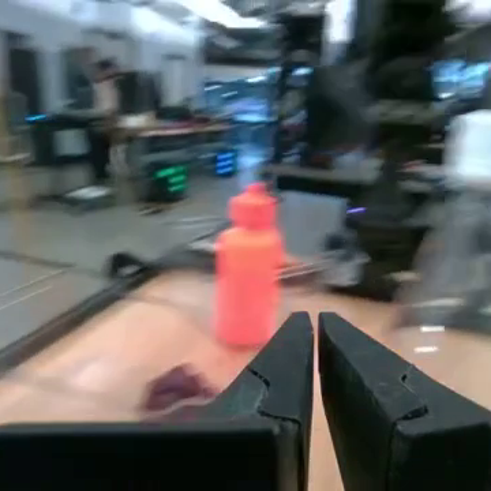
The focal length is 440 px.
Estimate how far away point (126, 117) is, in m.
4.622
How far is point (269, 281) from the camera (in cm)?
53.7
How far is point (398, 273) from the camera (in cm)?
73.3
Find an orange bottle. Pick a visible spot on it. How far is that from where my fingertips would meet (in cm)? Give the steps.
Where the fingertips would meet: at (314, 327), depth: about 11.0 cm
Orange bottle: at (248, 266), depth: about 52.1 cm
Ahead = object depth - fingertip depth = 52.1 - 11.0 = 41.1 cm
Right of the fingertips: about -3.9 cm
Down from the fingertips: about 0.0 cm
Distance = sqrt(ahead^2 + right^2 + down^2) = sqrt(41.1^2 + (-3.9)^2 + 0.0^2) = 41.3 cm
